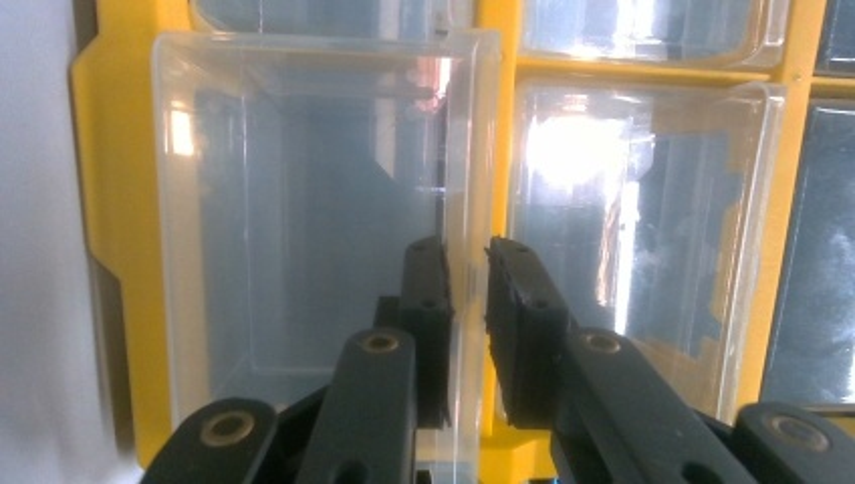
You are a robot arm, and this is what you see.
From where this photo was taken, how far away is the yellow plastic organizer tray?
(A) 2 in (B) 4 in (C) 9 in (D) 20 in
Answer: B
